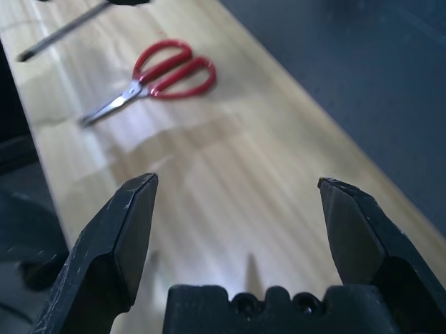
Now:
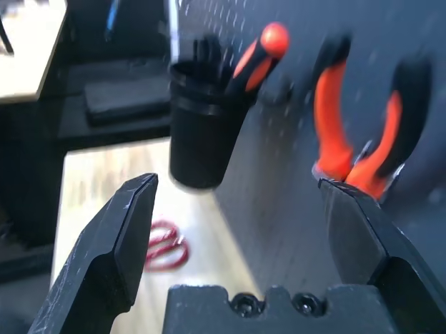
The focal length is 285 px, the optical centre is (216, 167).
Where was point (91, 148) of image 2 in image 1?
out of view
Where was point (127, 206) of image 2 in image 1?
on the gripper
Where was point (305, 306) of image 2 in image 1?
on the gripper
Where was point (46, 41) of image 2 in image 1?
out of view
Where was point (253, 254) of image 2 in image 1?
[312, 50]
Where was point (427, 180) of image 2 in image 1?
out of view
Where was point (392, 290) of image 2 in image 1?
on the gripper
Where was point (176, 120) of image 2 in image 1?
out of view
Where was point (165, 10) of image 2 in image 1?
out of view
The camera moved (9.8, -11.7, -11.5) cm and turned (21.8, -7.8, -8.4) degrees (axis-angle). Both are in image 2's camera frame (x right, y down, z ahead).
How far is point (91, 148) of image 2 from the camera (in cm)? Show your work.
In image 1: out of view, so can't triangulate
Depth by eye ≈ 94.9 cm
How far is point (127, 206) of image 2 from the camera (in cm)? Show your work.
In image 1: it moves with the camera, so can't triangulate
Depth by eye ≈ 9.6 cm
